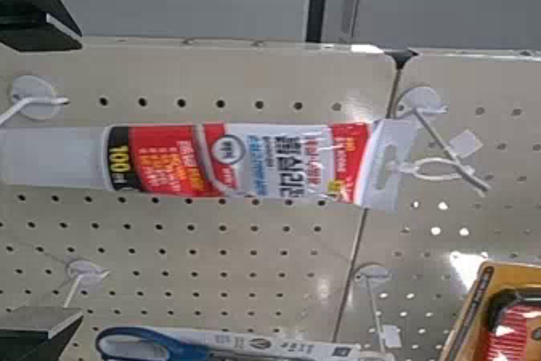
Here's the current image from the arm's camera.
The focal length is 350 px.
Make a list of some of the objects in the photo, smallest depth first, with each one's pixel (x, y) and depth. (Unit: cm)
1. white pegboard hook: [423, 103]; 25.8 cm
2. white pegboard hook: [87, 273]; 33.9 cm

